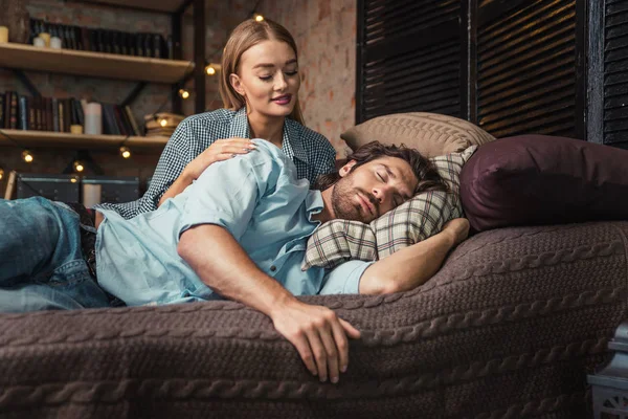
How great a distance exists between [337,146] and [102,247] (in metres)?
2.56

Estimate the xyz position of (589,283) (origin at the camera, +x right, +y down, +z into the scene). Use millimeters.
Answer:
(546, 146, 1236)

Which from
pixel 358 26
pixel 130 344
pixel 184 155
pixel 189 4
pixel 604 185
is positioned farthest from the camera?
pixel 189 4

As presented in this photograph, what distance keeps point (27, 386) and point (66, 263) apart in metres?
0.63

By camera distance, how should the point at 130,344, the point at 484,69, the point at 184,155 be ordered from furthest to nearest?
the point at 484,69
the point at 184,155
the point at 130,344

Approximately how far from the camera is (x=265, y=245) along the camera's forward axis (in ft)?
4.60

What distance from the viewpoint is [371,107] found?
325cm

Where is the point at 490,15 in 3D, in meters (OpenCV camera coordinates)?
(0.71, -0.78, 2.50)

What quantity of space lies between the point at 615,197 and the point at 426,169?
1.45ft

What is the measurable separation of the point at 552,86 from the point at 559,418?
132 centimetres

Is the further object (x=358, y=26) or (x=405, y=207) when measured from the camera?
(x=358, y=26)

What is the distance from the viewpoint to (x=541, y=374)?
1.18 meters

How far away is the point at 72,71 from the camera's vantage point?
13.5ft

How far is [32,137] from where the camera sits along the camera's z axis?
12.4 ft

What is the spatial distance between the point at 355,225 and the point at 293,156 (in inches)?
27.5

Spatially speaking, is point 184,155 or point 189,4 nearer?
point 184,155

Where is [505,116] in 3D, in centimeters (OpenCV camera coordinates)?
(74, -36, 243)

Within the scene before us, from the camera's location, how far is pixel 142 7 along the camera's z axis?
14.1 ft

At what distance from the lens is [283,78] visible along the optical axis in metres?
2.03

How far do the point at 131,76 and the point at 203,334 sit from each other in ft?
11.9

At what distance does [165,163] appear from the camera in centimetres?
205

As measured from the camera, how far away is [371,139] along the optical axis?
6.48ft

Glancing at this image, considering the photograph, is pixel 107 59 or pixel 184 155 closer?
pixel 184 155
